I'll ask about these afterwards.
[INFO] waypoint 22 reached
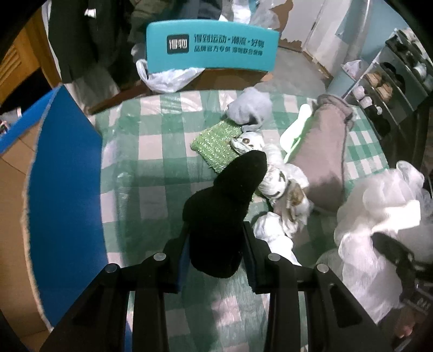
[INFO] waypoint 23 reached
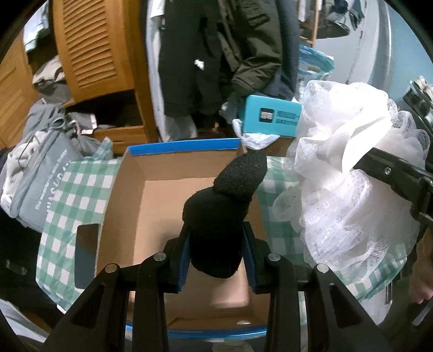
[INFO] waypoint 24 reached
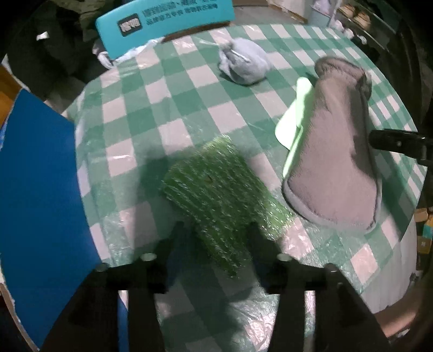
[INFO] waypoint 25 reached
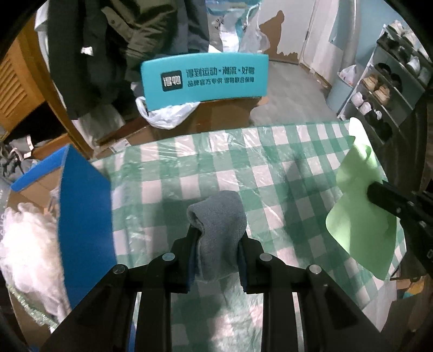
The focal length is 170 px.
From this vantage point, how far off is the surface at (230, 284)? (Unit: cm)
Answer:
Approx. 19.0 cm.
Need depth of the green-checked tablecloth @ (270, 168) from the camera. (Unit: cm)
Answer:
Approx. 26.9 cm.
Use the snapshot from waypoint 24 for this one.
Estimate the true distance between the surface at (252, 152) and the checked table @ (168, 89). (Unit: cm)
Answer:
Approx. 12.2 cm.
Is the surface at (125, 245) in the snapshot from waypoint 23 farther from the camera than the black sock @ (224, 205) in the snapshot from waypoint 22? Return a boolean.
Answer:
True
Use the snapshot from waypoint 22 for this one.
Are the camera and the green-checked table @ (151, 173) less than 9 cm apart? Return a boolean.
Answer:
False
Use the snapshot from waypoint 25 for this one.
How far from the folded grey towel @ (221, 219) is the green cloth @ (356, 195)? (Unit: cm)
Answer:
Approx. 12.5 cm.
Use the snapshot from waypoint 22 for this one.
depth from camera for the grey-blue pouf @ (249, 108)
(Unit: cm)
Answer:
Approx. 17.6 cm.
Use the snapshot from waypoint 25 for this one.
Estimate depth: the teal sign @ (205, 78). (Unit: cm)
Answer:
Approx. 36.1 cm.
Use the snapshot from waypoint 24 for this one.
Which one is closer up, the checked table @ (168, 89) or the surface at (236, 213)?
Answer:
The surface at (236, 213).
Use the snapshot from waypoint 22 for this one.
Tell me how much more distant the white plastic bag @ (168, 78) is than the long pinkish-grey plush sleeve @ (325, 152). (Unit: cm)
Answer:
Approx. 12.7 cm.
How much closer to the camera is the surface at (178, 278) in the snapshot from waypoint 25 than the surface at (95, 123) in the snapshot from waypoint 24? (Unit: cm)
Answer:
8.1 cm.
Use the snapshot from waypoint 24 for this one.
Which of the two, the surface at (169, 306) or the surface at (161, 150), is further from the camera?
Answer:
The surface at (161, 150).
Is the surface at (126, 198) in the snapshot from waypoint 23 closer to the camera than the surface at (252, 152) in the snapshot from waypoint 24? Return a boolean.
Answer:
False
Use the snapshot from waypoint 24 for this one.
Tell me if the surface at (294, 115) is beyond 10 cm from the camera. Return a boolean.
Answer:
True
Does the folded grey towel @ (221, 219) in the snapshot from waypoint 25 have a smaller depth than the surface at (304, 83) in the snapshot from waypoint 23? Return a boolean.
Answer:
True
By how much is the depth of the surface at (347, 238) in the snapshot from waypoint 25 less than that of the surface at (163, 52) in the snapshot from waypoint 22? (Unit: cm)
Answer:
16.7 cm.
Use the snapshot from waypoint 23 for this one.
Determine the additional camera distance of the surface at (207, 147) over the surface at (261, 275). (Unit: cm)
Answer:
Approx. 23.5 cm.
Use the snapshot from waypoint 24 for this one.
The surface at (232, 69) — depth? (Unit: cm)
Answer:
Approx. 15.2 cm.
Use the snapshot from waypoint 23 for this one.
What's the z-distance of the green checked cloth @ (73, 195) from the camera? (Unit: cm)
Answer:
Approx. 33.8 cm.
